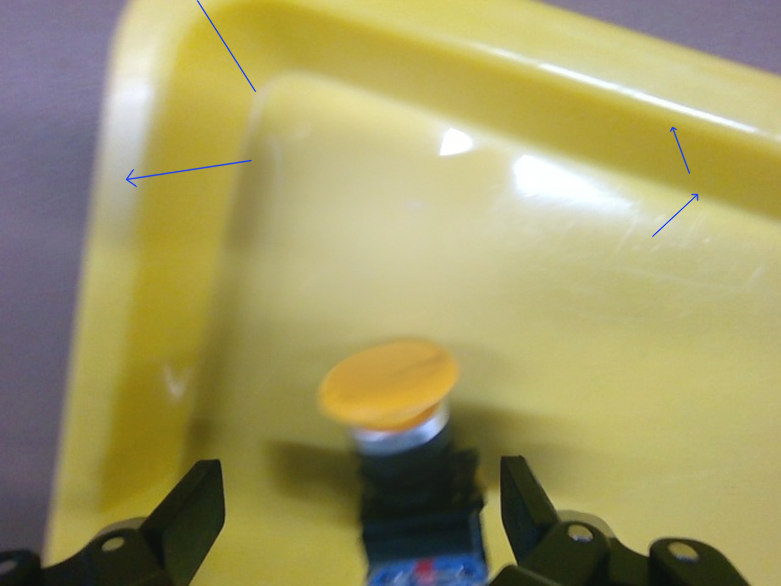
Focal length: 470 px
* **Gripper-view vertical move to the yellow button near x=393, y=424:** up
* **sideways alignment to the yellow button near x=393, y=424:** 1.1 cm to the right
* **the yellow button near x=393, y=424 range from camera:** 12.3 cm
